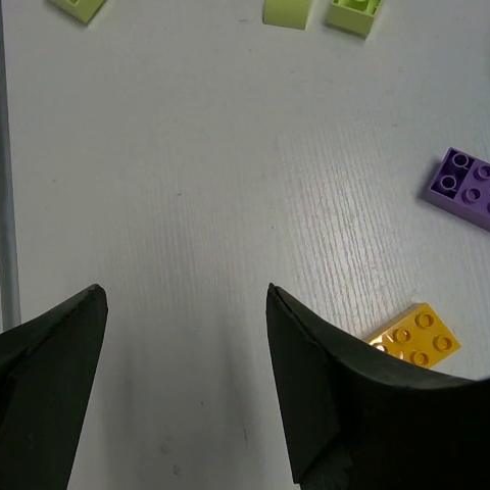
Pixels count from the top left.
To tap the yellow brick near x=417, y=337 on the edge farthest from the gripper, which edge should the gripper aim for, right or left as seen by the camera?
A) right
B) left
A) right
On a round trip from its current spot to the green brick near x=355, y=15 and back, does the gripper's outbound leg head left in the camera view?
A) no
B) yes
A) no
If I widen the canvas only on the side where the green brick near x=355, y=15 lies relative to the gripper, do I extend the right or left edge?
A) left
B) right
B) right
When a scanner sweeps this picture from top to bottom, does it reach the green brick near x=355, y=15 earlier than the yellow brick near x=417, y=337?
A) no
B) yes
B) yes
